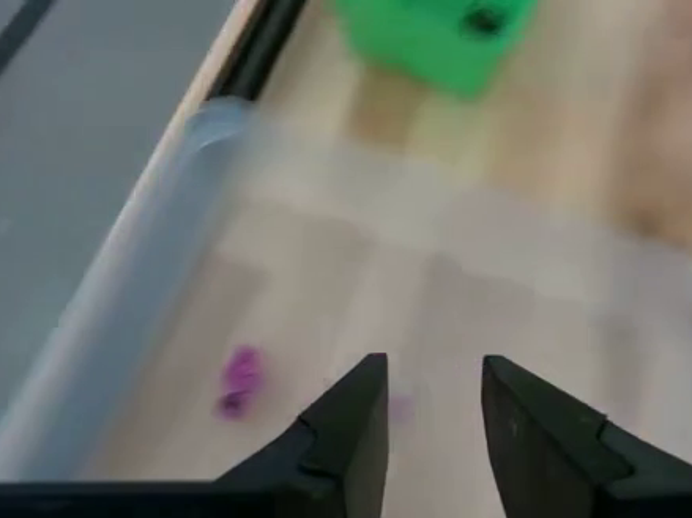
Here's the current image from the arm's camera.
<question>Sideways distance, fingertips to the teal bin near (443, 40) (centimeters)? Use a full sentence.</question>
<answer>In the left-right direction, the teal bin near (443, 40) is displaced from the claw by 1.7 centimeters to the right.</answer>
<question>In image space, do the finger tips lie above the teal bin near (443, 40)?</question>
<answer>No.</answer>
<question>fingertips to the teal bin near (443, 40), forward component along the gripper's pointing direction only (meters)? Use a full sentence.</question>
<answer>The approach-axis offset between the TCP and the teal bin near (443, 40) is 0.195 meters.</answer>
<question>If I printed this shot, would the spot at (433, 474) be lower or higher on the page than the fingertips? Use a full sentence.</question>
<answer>In the shot, the spot at (433, 474) appears lower than the fingertips.</answer>
